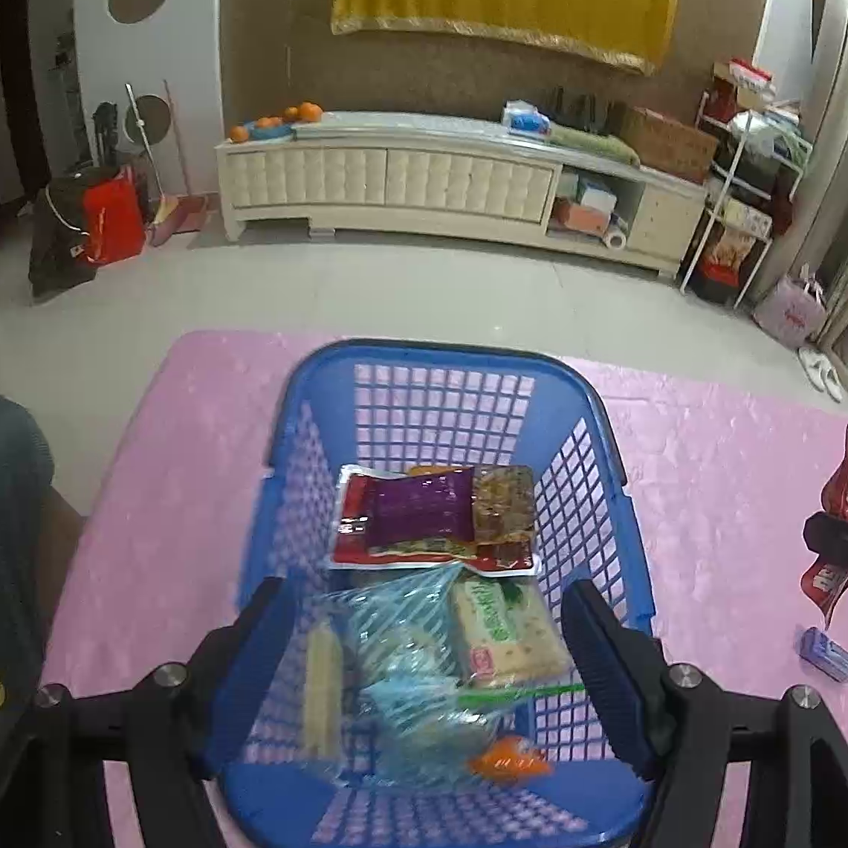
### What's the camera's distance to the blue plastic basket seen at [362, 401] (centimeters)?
About 28.6 cm.

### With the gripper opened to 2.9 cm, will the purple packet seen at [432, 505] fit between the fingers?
Nope.

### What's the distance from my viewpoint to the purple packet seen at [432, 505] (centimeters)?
About 30.7 cm.

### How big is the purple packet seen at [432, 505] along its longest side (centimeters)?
About 7.2 cm.

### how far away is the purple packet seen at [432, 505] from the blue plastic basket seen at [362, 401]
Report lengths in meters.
About 0.083 m.

